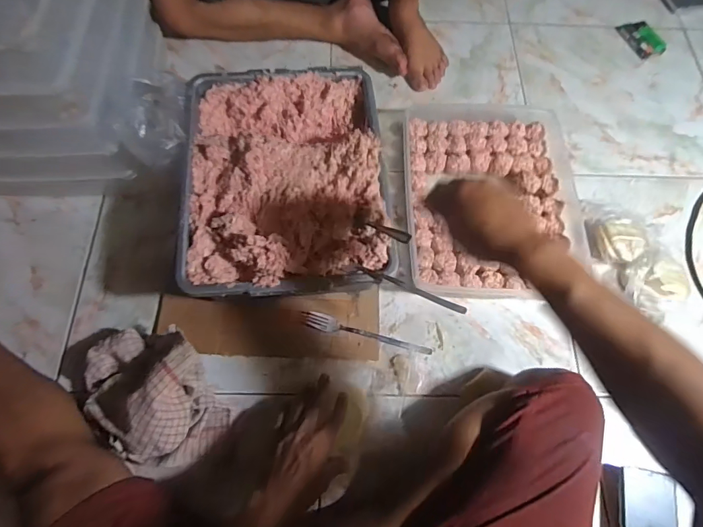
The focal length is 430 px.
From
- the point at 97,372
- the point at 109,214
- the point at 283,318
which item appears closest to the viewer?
the point at 97,372

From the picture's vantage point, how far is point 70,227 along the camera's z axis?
703 mm

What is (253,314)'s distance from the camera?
0.781 m

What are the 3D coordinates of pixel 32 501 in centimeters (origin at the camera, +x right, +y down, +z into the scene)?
(-35.0, 26.1, 46.8)

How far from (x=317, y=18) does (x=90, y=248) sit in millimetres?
632

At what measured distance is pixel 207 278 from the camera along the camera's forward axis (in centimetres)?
57.0

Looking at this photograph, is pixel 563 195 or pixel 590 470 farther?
pixel 563 195

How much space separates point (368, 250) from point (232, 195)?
21.7cm

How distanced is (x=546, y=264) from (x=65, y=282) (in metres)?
0.687

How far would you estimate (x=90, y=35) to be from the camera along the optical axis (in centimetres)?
55.2

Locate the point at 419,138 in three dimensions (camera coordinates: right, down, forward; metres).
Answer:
(0.124, -0.231, 0.779)

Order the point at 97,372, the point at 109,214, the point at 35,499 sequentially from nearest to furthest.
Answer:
1. the point at 35,499
2. the point at 97,372
3. the point at 109,214

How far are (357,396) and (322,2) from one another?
30.20 inches

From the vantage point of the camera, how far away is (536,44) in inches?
36.20

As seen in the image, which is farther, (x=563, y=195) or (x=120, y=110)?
(x=563, y=195)

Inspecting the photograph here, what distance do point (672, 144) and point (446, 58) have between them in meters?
0.472

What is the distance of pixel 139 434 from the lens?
53.5 cm

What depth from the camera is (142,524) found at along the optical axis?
1.572 feet

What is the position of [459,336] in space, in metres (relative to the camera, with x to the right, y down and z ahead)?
(0.171, 0.115, 0.682)

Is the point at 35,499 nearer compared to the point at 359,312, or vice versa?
the point at 35,499

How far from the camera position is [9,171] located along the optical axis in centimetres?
70.6

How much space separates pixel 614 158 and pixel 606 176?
4.7cm

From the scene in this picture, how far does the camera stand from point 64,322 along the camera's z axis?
2.115 ft
